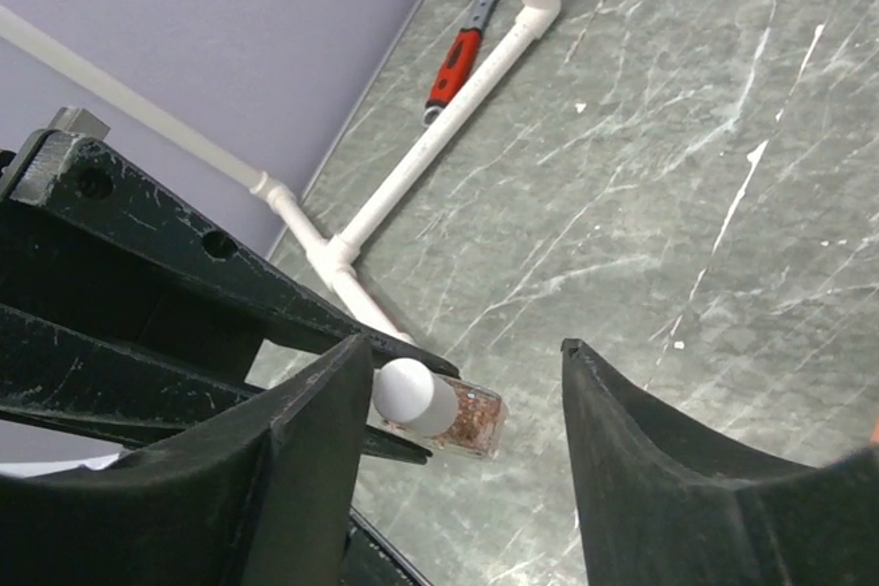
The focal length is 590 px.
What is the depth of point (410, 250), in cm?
61.6
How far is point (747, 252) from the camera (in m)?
0.431
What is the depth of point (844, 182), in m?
0.413
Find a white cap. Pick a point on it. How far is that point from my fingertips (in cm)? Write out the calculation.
Where the fingertips would meet: at (462, 346), depth ≈ 14.9 cm
White cap: at (413, 395), depth ≈ 14.8 cm
Ahead = object depth - fingertip depth = 14.8 - 14.9 = -0.1 cm
Right of the fingertips ≈ -1.2 cm
Down from the fingertips ≈ 1.2 cm
Distance = √(ahead² + right² + down²) = √((-0.1)² + (-1.2)² + 1.2²) = 1.7 cm
